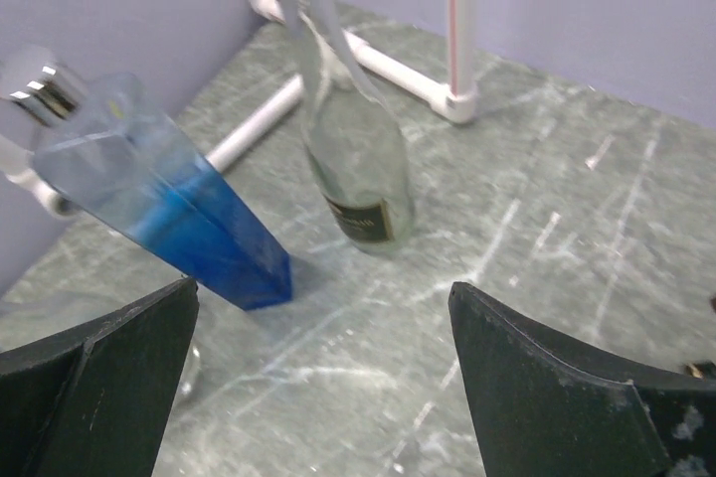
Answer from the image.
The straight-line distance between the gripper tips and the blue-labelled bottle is 6.2 inches.
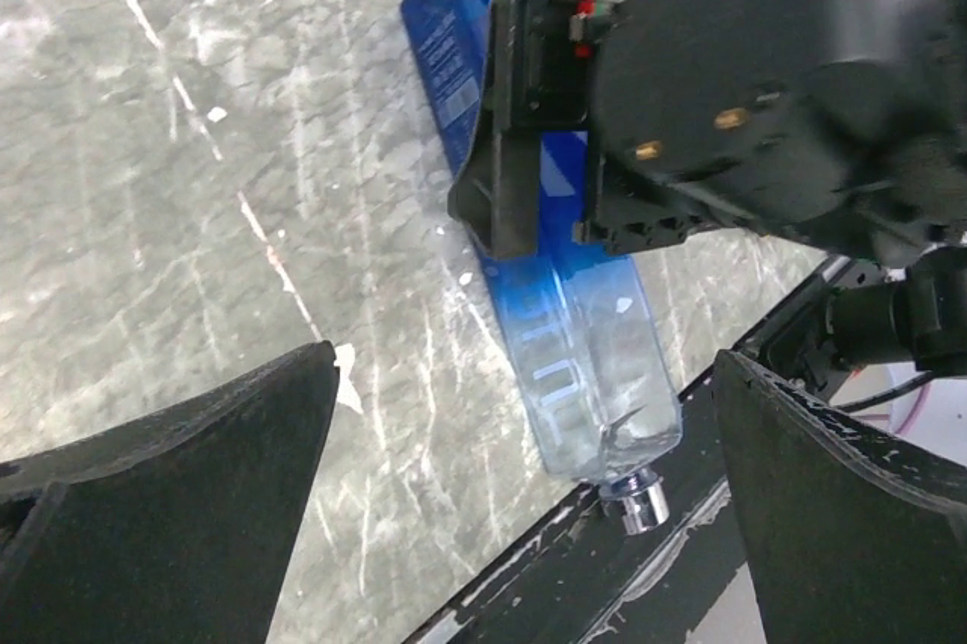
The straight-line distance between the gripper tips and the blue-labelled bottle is 7.5 inches.
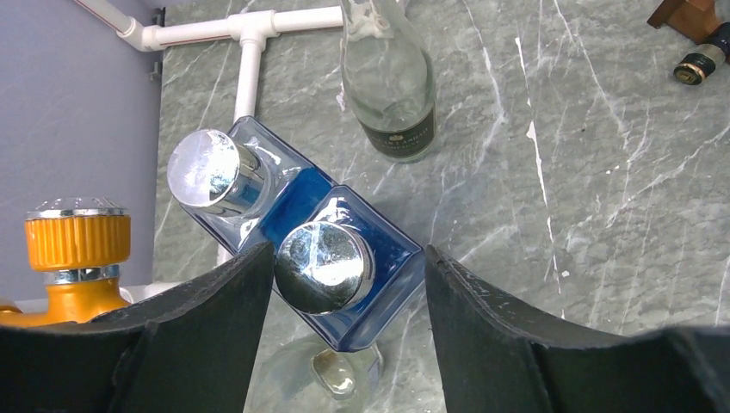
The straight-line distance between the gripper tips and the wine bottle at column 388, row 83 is 7.2 inches.
